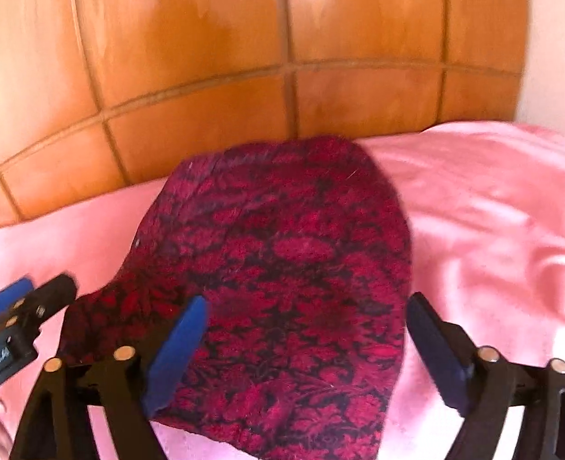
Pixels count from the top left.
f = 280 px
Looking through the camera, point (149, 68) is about 38.9 cm away.
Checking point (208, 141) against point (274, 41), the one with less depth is point (274, 41).
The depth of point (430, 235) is 28.9 cm.
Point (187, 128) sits 48.9 cm from the camera.
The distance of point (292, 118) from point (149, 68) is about 29.4 cm.
